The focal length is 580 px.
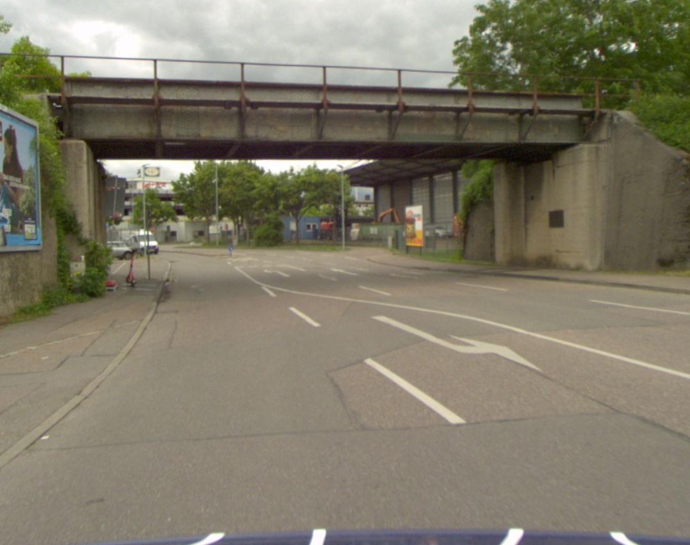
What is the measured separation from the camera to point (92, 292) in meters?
15.0

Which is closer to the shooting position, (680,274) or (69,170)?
(69,170)

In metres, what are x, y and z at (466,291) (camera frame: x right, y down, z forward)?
(3.73, 0.54, 18.40)

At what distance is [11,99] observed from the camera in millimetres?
13759

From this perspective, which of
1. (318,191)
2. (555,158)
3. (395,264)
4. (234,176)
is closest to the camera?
(555,158)

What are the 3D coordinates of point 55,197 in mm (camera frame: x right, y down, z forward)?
(-6573, -1695, 12751)

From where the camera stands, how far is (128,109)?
54.0 feet

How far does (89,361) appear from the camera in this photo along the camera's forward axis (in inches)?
333

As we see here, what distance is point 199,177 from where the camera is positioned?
253 ft

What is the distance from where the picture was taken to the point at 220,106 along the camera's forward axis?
16440 mm

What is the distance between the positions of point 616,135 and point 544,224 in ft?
13.4

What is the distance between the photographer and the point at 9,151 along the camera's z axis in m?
11.1

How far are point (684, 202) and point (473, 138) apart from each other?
6.57m

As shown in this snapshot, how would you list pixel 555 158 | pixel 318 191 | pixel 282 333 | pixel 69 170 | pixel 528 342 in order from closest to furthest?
1. pixel 528 342
2. pixel 282 333
3. pixel 69 170
4. pixel 555 158
5. pixel 318 191

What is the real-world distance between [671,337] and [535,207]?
14.0 m

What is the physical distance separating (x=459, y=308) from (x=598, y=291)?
5.16 m

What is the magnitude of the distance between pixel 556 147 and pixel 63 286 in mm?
16633

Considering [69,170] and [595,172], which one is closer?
[69,170]

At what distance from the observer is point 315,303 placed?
15.1 m

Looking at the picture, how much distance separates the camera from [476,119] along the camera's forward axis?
19.5m

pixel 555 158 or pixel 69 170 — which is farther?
pixel 555 158

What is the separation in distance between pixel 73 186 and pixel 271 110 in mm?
6054

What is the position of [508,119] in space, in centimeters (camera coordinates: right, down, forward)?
(545, -523, 1972)
